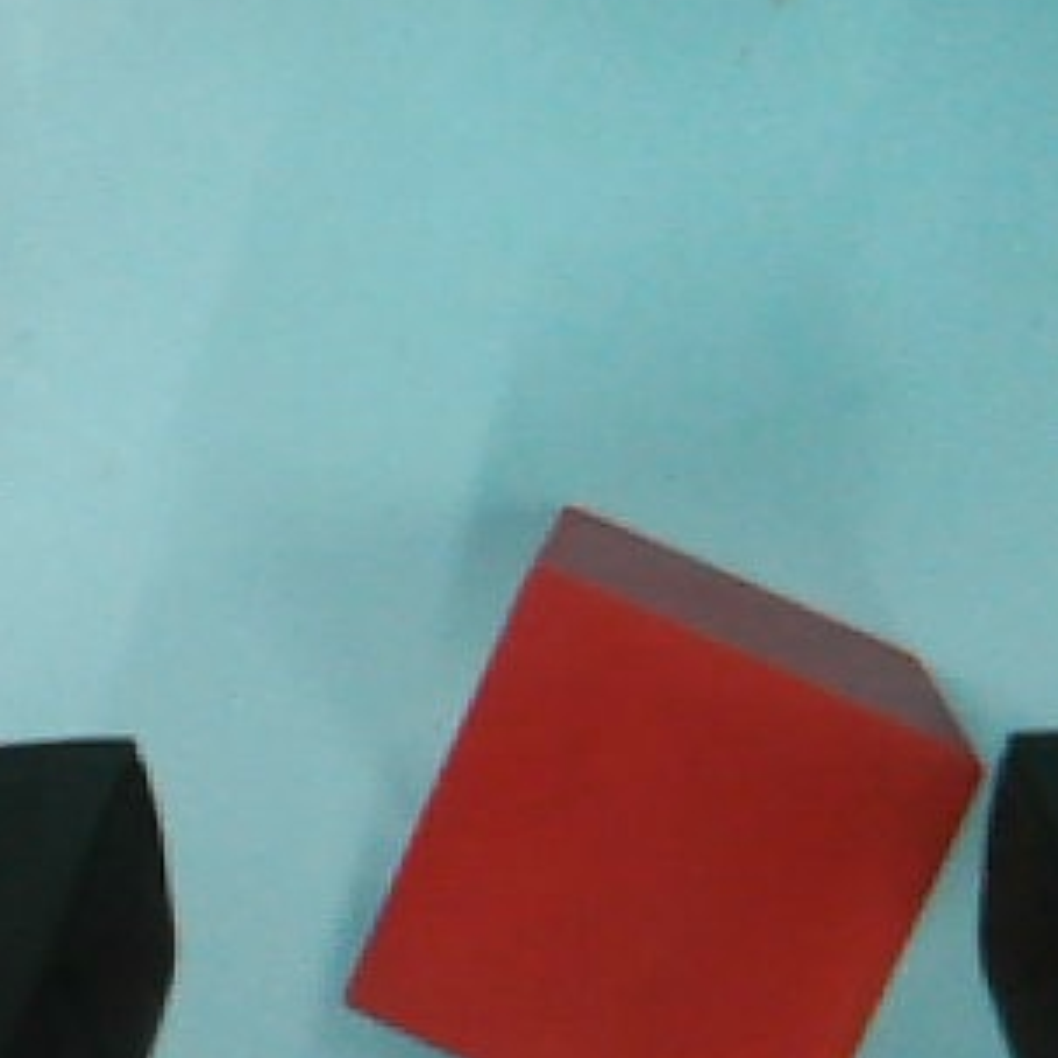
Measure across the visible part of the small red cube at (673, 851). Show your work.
Physical size ≈ 3.7 cm
Edge pixels: (452, 751), (897, 954)
Size in pixels = √((897 - 452)² + (954 - 751)²) = 489 px
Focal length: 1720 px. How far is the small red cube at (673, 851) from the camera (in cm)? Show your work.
Depth = focal length × physical size / size in pixels = 1720 × 3.7 / 489 = 13.0 cm
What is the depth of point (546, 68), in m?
0.17
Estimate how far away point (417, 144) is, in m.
0.17
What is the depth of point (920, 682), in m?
0.15
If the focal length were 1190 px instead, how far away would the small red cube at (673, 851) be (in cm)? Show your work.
Depth = focal length × physical size / size in pixels = 1190 × 3.7 / 489 = 9.0 cm
